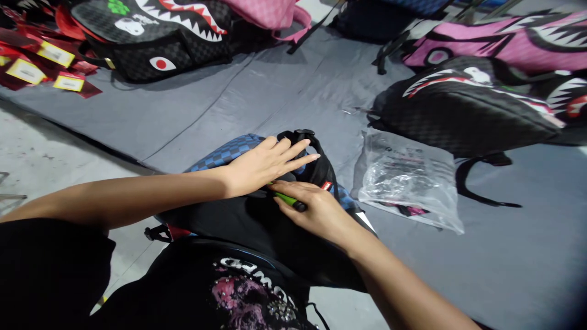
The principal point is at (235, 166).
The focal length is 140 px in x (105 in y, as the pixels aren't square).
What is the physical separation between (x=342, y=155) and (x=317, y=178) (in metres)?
0.270

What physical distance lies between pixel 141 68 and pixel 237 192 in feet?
2.034

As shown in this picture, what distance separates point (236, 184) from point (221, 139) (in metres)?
0.307

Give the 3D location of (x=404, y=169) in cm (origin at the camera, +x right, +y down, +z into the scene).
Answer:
(45.8, 1.2, 39.2)

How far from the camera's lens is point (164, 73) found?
0.512 meters

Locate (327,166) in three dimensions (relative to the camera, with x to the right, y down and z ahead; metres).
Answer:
(0.174, 0.001, 0.272)

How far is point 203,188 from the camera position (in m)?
0.176

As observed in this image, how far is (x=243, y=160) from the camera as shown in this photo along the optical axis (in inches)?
8.17

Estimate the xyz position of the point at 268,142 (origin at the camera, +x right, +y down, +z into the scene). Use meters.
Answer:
(0.052, -0.048, 0.223)

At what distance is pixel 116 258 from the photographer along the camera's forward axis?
3.424 feet

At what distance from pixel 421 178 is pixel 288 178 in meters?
0.379

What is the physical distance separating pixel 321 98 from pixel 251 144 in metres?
0.538

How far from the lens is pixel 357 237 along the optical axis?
6.84 inches

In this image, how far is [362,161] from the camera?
45.2cm

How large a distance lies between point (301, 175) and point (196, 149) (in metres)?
0.305

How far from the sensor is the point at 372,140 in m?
0.462

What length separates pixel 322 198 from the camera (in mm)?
191

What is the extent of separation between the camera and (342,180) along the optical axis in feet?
1.380
